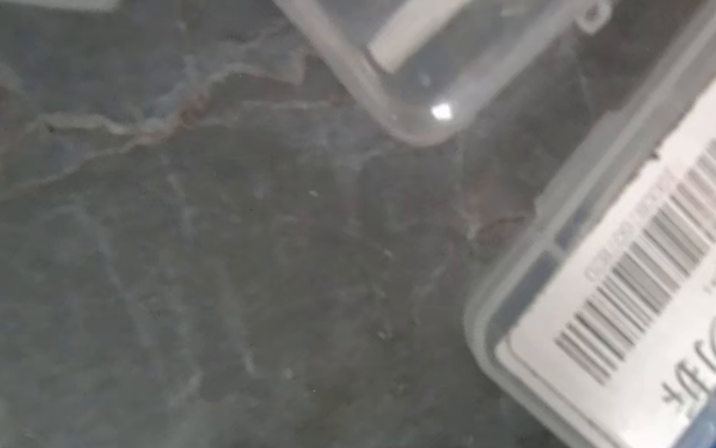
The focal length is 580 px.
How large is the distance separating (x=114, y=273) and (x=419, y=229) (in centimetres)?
4.6

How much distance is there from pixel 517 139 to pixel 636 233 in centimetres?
2.6

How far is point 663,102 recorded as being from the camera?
0.074m

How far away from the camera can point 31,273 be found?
0.098m

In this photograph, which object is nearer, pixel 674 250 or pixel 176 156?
pixel 674 250

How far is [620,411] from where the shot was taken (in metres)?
0.076

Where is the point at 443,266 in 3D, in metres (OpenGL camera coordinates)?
(0.015, -0.007, -0.094)

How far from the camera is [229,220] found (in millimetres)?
96

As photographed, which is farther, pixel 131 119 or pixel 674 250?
pixel 131 119

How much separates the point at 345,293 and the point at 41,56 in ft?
0.174

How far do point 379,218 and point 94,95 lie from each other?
4.4 centimetres

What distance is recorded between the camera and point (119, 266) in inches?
3.84

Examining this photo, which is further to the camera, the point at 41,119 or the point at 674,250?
the point at 41,119

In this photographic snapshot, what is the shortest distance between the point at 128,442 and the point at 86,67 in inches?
2.08

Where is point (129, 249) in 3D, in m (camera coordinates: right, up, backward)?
(-0.032, -0.004, -0.097)

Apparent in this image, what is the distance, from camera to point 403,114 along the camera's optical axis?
0.285 feet

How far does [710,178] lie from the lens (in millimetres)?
73

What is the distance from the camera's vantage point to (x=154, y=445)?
0.325ft

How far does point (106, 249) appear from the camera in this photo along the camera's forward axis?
97mm

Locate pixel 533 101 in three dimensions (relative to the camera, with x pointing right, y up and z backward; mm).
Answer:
(29, 19, -91)

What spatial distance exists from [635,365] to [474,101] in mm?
44
